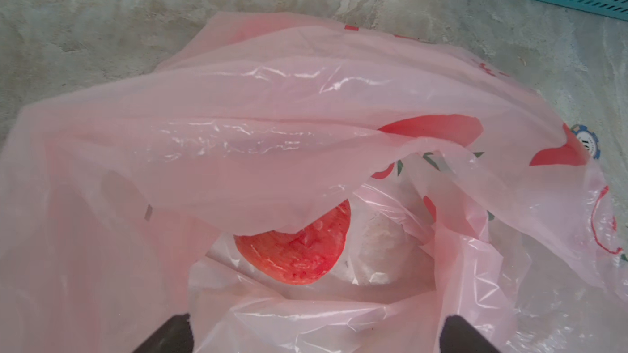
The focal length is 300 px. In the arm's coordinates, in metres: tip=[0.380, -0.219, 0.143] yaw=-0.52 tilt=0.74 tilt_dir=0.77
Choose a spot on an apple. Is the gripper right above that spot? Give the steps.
Apple: at (295, 250)
Going straight down, the gripper lands at: (286, 282)
Error right in the image ≈ 0.004 m
Error up in the image ≈ 0.016 m
Image right, in the arm's axes = (cos(yaw), sin(yaw)) = (cos(-0.52), sin(-0.52)) = (0.868, -0.497)
Image up, in the arm's axes = (-sin(yaw), cos(yaw)) = (0.497, 0.868)
Move = error right × image right + error up × image up = 0.004 × (0.868, -0.497) + 0.016 × (0.497, 0.868) = (0.011, 0.012) m
Goal = tip + move = (0.380, -0.219) + (0.011, 0.012) = (0.391, -0.207) m
Distance to move = √(0.011² + 0.012²) = 0.016 m
Lined up (within 0.02 m)? 0.016 < 0.02, so yes
